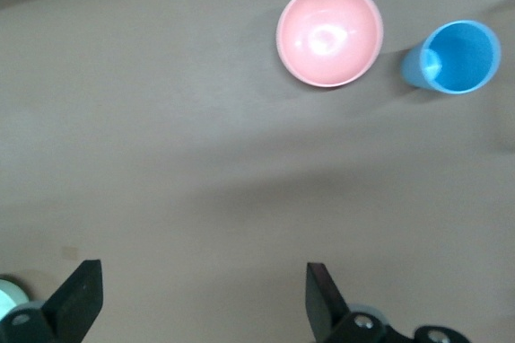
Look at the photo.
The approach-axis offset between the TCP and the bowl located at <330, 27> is 36 cm.
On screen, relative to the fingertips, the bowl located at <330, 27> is higher.
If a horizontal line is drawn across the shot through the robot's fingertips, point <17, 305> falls below it.
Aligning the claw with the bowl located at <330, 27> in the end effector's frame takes 16 cm to the right and 19 cm up.
